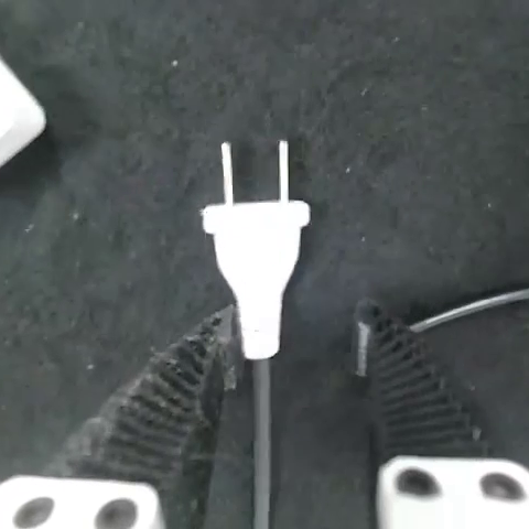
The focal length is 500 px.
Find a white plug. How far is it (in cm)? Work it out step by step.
Position in the image: (256, 234)
Edges: (215, 250), (299, 250)
Apparent size = 299 - 215 = 84 px
Real size ~ 1.9 cm
Depth = focal length * real size / apparent size = 500 * 1.9 / 84 = 11.3 cm
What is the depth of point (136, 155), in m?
0.116
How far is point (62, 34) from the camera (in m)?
0.108
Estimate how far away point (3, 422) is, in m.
0.128
